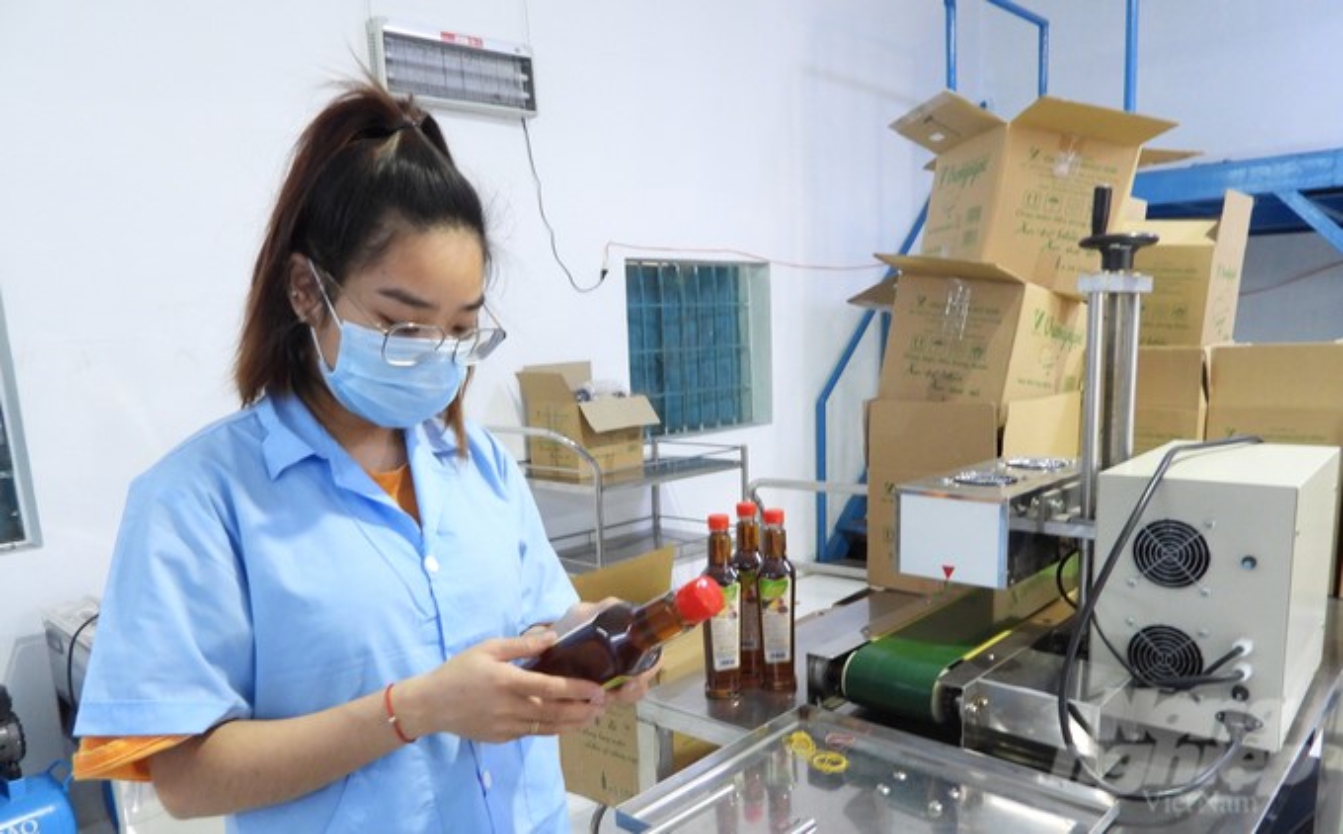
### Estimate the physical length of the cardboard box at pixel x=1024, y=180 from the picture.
I'd guess 465 mm.

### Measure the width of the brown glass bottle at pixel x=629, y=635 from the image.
65 mm, roughly.

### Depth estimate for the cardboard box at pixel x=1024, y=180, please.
It's about 1923 mm away.

